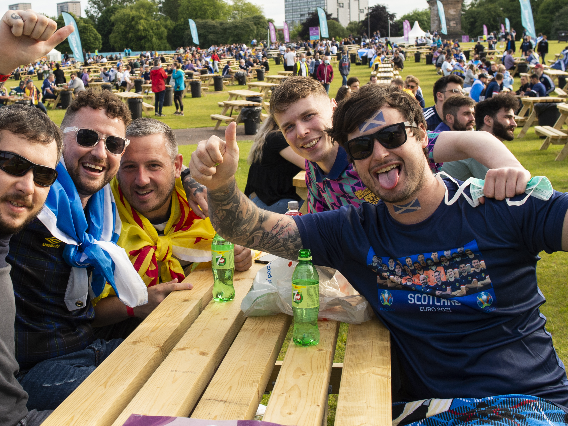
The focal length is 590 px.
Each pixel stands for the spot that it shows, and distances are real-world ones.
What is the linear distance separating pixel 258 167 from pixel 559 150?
31.0ft

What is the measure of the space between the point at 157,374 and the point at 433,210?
47.5 inches

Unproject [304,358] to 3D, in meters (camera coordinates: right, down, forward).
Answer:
(0.07, 0.53, 2.22)

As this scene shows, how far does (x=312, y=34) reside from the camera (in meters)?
60.3

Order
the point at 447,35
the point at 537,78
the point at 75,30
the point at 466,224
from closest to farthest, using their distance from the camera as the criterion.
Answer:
the point at 466,224 → the point at 75,30 → the point at 537,78 → the point at 447,35

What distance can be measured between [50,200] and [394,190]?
1.53 meters

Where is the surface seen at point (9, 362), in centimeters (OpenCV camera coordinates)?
(-97, 53, 203)

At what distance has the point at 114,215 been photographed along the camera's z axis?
2.94 m

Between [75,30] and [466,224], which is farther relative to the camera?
[75,30]

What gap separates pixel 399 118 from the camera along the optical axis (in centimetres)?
238

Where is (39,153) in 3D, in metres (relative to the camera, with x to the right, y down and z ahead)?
(-0.89, -0.22, 2.07)

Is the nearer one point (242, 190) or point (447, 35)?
point (242, 190)

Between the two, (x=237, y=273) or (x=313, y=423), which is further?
(x=237, y=273)

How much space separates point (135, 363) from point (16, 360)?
0.67 metres

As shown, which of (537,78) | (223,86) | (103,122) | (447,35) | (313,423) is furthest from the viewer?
(447,35)

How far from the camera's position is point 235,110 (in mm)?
18803

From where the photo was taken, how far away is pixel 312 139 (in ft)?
11.4

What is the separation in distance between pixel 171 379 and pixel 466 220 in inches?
48.2

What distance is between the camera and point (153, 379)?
2001mm

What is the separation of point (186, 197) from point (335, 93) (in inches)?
946

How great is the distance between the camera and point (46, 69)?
167 feet

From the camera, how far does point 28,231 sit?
2.62m

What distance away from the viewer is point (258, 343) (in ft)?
7.62
